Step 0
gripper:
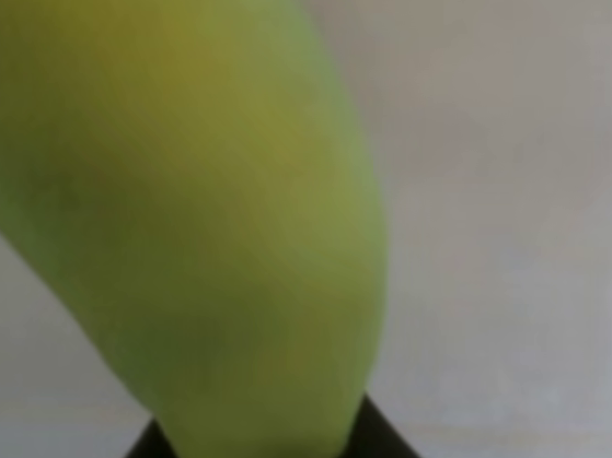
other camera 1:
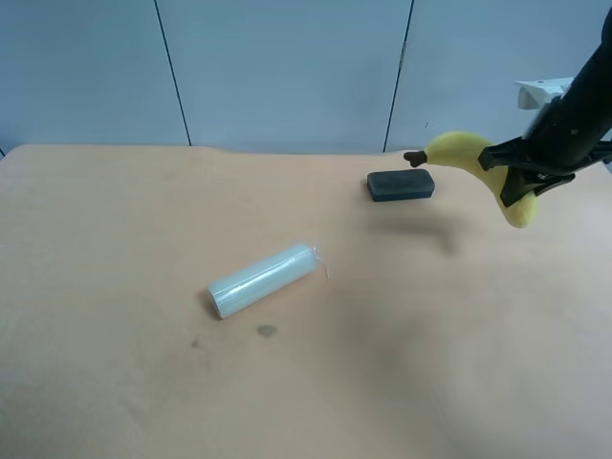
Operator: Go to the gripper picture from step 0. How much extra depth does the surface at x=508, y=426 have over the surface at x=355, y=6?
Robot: The gap is 1.6 inches.
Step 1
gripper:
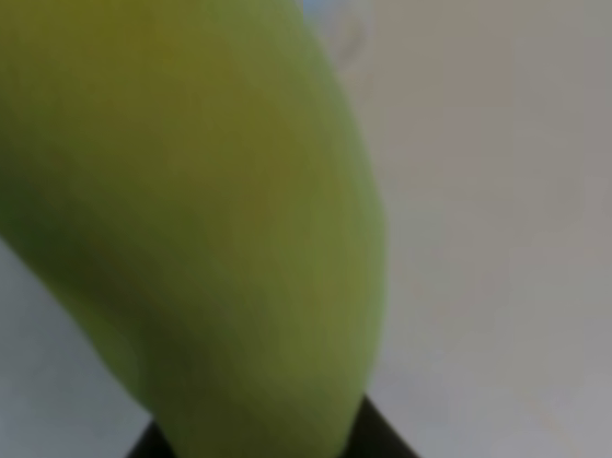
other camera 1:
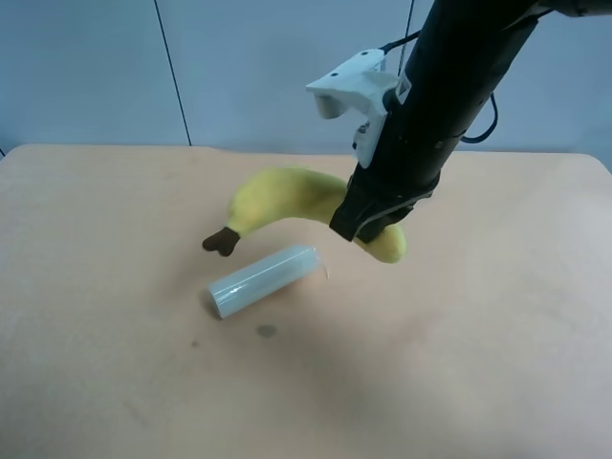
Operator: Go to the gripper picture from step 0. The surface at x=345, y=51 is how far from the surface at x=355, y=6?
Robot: It's about 0.6 inches.
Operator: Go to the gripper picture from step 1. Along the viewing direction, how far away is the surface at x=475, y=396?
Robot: Around 12.6 inches.
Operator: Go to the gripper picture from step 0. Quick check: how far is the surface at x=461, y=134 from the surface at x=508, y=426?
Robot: Around 4.5 inches, point to point.
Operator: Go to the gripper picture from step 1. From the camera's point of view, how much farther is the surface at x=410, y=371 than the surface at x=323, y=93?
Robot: About 1.6 inches.
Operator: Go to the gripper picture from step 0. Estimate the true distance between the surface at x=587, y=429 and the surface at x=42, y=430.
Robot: Approximately 8.2 inches.
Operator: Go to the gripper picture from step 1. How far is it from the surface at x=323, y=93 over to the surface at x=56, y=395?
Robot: My estimate is 7.1 inches.
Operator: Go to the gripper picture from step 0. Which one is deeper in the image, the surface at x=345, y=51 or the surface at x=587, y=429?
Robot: The surface at x=587, y=429 is the more distant one.
